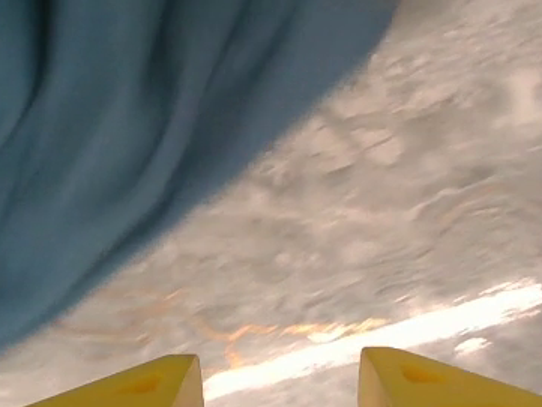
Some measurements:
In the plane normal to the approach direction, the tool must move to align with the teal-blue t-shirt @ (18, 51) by 8.2cm left and 2.3cm up.
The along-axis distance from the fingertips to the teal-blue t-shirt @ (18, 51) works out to 11.3cm.
